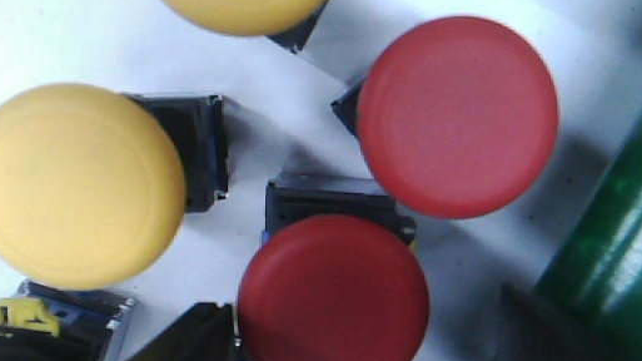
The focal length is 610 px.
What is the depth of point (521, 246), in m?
0.201
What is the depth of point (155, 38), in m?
0.179
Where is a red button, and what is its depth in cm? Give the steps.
Location: (457, 124)
Edges: (386, 189), (530, 45)
Size in the image = √((530 − 386)² + (189 − 45)²) = 204 px
Physical size ≈ 3.7 cm
Depth = focal length × physical size ÷ size in the image = 610 × 3.7 ÷ 204 = 11.1 cm
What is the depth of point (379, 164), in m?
0.116
